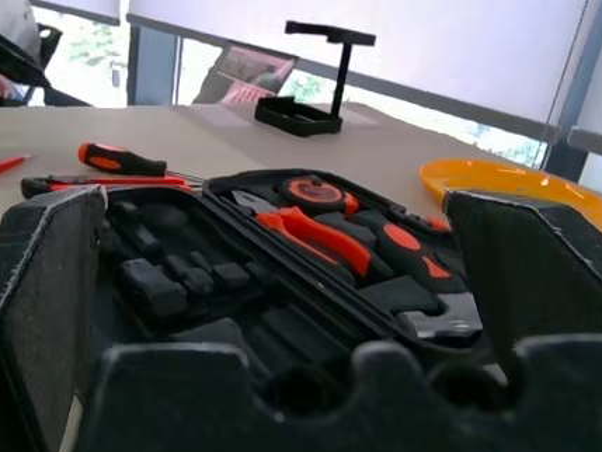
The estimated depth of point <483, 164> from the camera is 66 centimeters.
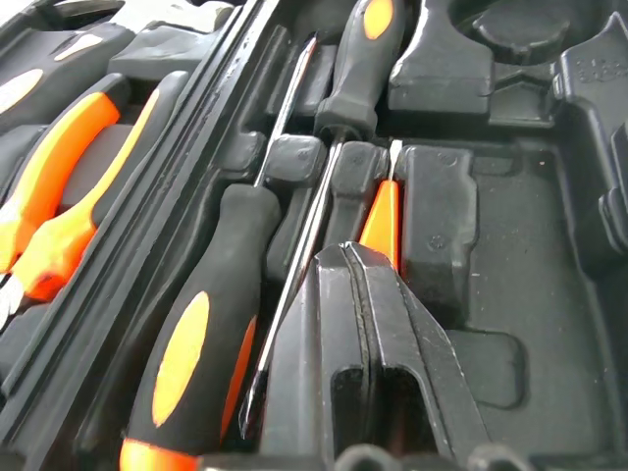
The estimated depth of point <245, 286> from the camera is 11 centimeters.
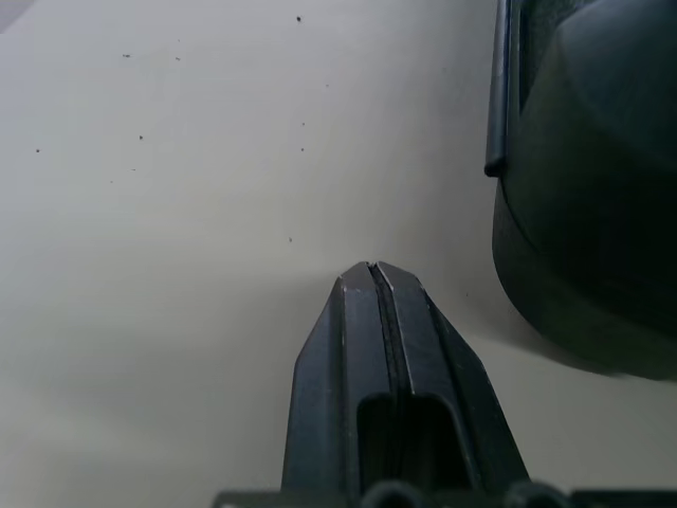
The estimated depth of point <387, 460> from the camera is 6 centimeters.
